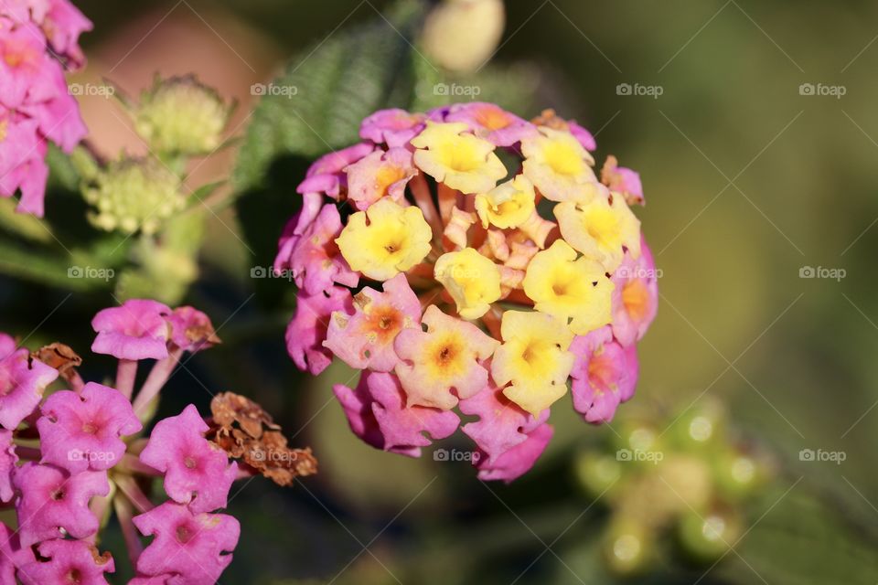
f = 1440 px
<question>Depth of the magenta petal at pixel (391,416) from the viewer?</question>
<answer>About 4.8 in.</answer>
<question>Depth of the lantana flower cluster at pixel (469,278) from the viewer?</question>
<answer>About 4.8 in.</answer>
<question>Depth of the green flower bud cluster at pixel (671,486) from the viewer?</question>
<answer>About 6.1 in.</answer>
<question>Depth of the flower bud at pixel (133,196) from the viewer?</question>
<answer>About 5.5 in.</answer>
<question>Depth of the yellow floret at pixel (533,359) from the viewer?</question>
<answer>About 4.8 in.</answer>
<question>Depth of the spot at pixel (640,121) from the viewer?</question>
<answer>About 8.2 in.</answer>
